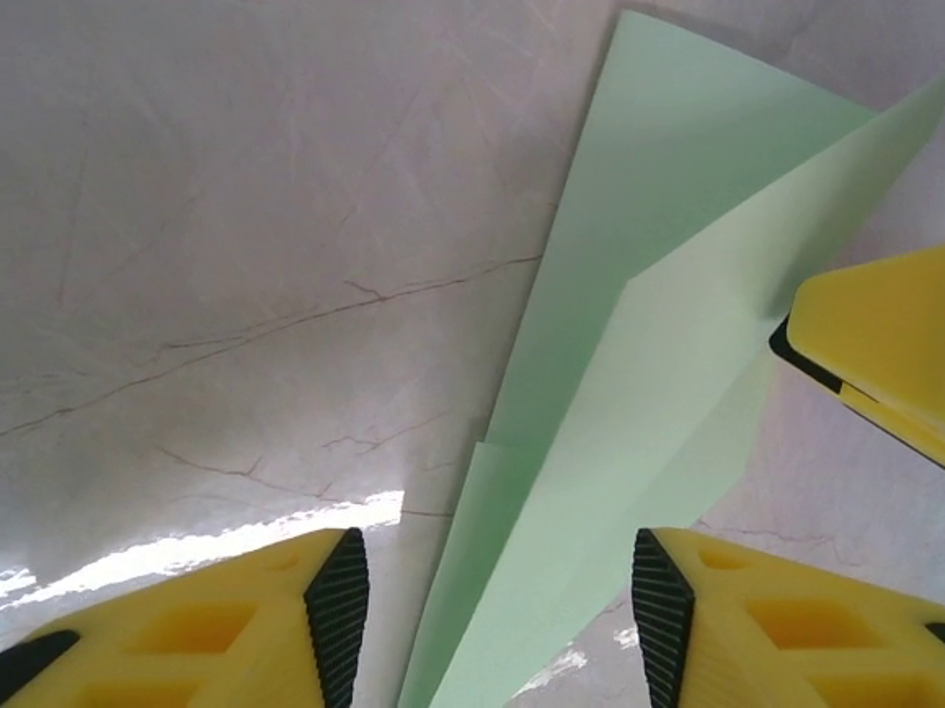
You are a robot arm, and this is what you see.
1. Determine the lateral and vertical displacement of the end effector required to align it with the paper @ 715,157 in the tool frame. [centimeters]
right 5.4 / up 3.9
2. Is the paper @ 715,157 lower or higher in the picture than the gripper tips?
higher
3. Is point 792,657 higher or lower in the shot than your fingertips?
lower
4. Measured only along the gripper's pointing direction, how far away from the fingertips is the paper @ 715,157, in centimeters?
9.0
